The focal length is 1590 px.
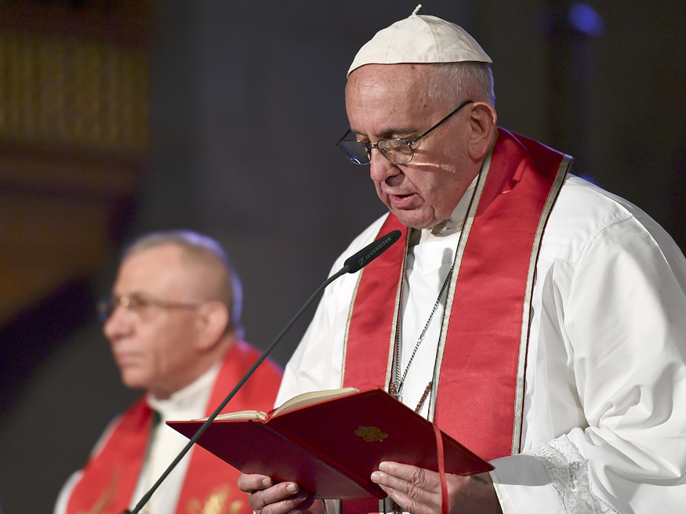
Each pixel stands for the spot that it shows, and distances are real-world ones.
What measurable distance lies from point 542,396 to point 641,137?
4617 millimetres

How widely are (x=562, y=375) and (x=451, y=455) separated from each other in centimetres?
87

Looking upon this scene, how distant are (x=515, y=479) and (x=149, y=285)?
5361mm

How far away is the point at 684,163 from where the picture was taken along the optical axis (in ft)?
27.2

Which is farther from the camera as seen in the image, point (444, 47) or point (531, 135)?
point (531, 135)

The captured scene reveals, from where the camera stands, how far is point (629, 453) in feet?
12.1

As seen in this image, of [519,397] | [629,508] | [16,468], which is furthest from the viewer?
[16,468]

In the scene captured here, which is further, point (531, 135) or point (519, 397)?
point (531, 135)

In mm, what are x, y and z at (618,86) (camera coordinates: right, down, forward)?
(1531, -946, 8788)

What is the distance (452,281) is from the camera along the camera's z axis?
16.0 ft

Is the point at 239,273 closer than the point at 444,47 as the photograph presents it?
No

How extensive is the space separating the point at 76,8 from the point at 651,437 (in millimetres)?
6524

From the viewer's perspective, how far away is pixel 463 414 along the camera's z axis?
4.54 meters

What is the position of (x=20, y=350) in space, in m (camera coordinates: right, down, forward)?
(-1.81, 0.53, 8.93)

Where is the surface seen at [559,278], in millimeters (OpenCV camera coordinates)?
(593, 59, 4345)

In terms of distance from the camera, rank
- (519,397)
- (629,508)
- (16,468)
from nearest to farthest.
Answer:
1. (629,508)
2. (519,397)
3. (16,468)

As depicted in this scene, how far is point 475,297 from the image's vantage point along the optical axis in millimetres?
4797

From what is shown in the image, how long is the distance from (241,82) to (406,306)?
4.46 m

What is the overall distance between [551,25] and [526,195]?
460cm

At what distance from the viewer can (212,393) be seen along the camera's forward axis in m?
8.59

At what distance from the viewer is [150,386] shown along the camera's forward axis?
28.8ft

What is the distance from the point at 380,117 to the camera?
4663 mm

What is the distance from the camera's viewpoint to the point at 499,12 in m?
9.32
